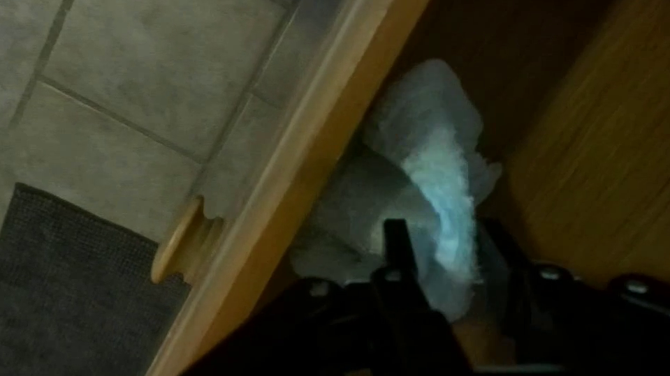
Query: please estimate depth for the point at <19, 333>
Use a full sentence.
Result: Measured from the camera, the point at <19, 333> is 1.007 metres away.
Query: Which of these is closer to the viewer: the point at <251, 267> or the point at <280, 102>? Use a full sentence.
Result: Comparing the point at <251, 267> and the point at <280, 102>, the smaller distance from the camera belongs to the point at <251, 267>.
Query: By how much does the camera's distance to the point at <202, 298> exceed its distance to the point at <563, 371>? Use a full sentence.
Result: Subtracting the depth of the point at <563, 371> from that of the point at <202, 298> gives 0.102 metres.
Query: Depth reading at the point at <220, 133>? Use a full sentence.
Result: The point at <220, 133> lies at roughly 0.917 metres from the camera.
